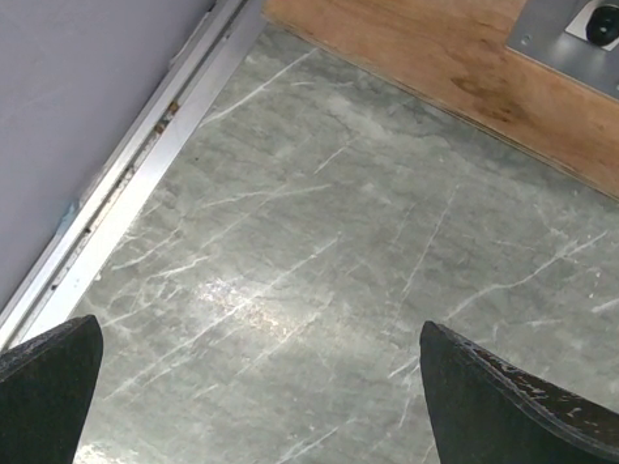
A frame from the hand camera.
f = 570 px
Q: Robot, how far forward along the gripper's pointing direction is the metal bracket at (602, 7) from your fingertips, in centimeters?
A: Around 28.3 cm.
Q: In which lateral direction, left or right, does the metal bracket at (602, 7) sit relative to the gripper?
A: Right.
